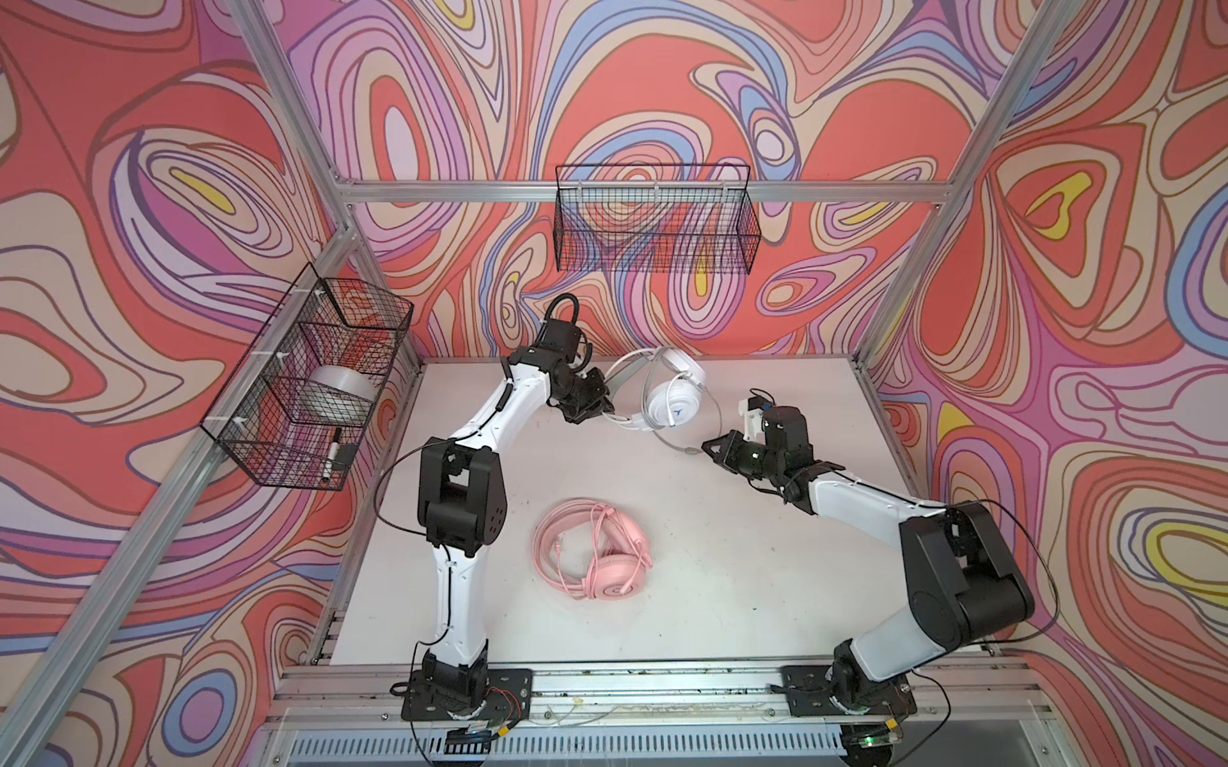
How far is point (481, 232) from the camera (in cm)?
101.5
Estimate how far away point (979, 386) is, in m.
0.875
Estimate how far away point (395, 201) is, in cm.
95.4
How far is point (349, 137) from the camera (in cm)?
86.2
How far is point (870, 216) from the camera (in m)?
1.009
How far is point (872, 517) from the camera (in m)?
0.568
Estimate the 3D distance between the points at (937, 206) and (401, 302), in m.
1.078
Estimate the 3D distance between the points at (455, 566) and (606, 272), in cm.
74.7
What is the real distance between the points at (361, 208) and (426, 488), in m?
0.702
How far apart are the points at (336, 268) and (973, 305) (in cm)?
120.0
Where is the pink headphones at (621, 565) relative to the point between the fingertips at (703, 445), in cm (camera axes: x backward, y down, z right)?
13.2, 19.1, -16.3
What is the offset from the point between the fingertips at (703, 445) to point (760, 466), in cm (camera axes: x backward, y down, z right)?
12.3, 2.4, 7.5
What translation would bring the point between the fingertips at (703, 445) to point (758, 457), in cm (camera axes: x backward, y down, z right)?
13.2, 0.9, 6.9
